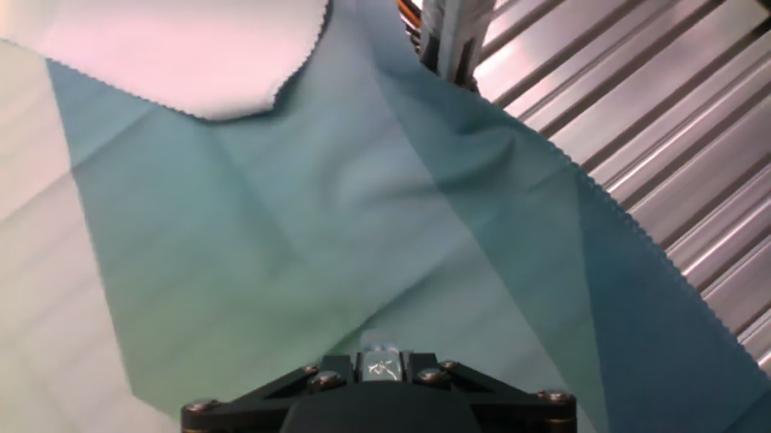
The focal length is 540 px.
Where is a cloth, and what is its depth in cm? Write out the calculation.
Pixel: (315, 221)
Endpoints: (10, 215), (629, 216)
Size in pixels = √((629 − 10)² + (216 − 215)²) = 619 px
Actual size ≈ 46.4 cm
Depth = focal length × actual size ÷ size in pixels = 540 × 46.4 ÷ 619 = 40.5 cm
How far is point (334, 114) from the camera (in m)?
0.427
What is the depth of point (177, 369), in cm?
39.4
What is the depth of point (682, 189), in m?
0.416
